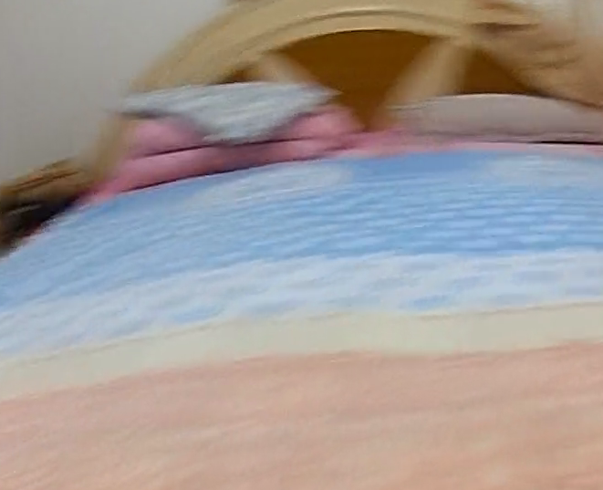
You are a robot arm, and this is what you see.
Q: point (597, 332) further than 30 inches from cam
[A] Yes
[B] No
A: B
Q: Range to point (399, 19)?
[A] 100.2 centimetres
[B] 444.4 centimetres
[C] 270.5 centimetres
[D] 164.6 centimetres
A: D
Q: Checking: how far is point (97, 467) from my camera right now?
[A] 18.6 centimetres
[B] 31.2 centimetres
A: B
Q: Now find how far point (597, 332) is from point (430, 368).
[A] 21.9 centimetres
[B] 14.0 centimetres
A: B
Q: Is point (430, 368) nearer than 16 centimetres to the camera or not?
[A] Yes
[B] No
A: B
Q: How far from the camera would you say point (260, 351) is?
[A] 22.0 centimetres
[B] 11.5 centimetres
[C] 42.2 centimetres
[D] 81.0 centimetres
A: C
